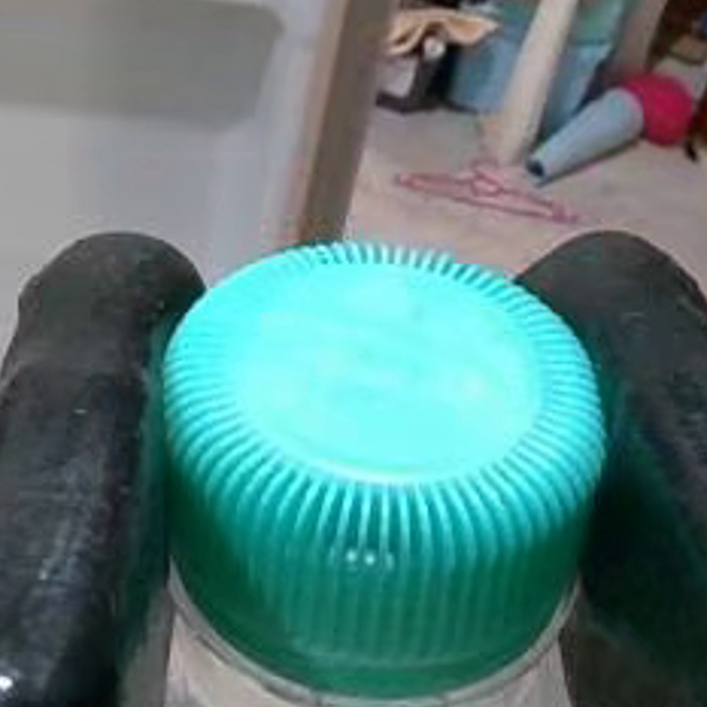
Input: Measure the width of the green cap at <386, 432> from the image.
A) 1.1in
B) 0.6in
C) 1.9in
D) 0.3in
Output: A)
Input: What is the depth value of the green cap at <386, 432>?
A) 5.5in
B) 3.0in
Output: B)
